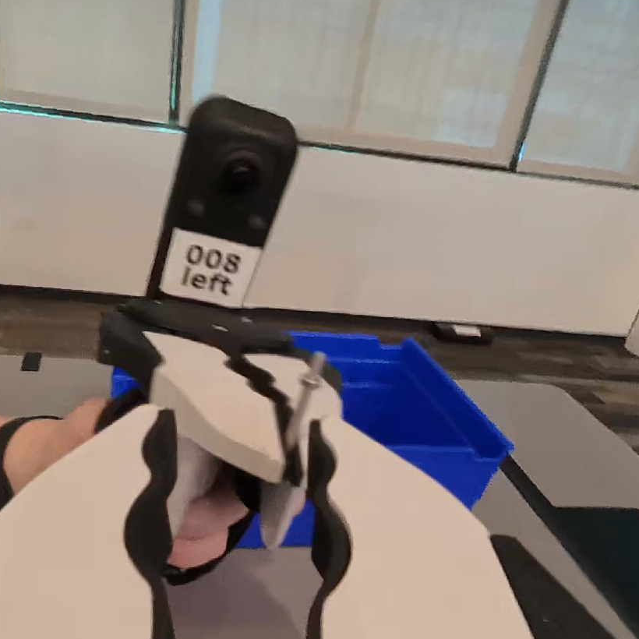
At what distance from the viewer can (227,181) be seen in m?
0.269

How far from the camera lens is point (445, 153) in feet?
10.406

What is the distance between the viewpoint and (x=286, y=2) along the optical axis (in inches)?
110.91

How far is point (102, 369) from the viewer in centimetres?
69.5

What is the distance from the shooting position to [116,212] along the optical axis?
9.200 feet

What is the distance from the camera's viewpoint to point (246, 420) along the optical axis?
0.165 m

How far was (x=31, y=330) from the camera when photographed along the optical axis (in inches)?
99.12

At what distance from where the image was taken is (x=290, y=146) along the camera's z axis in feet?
0.881

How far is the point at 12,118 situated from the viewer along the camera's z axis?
8.513ft
